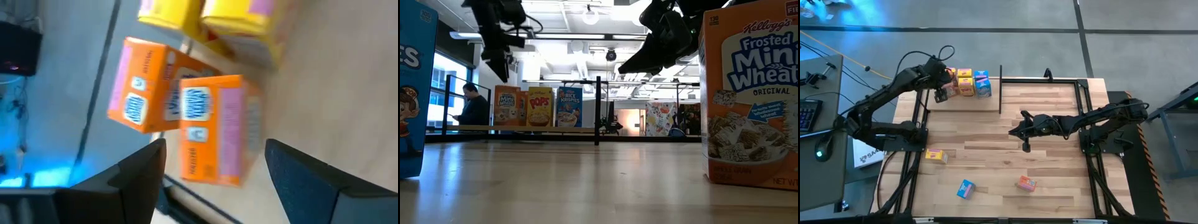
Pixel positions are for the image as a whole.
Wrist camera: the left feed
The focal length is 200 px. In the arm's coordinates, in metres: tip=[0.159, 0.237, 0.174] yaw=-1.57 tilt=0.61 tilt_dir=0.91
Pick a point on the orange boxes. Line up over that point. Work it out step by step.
Orange boxes: at (211, 134)
Where the gripper would land: (223, 147)
Gap right in the picture ≈ -0.006 m
Gap up in the picture ≈ 0.007 m
Picture right, in the arm's axes = (cos(yaw), sin(yaw)) = (cos(-1.57), sin(-1.57)) = (0.001, -1.000)
Picture up, in the arm's axes = (-sin(yaw), cos(yaw)) = (1.000, 0.001)
Move = gap right · picture right + gap up · picture up = -0.006 · (0.001, -1.000) + 0.007 · (1.000, 0.001) = (0.007, 0.006) m
Goal = tip + move = (0.159, 0.237) + (0.007, 0.006) = (0.166, 0.243) m
Distance to move = √(0.007² + 0.006²) = 0.009 m
Lined up to begin with (within 0.02 m)? 0.009 < 0.02, so yes
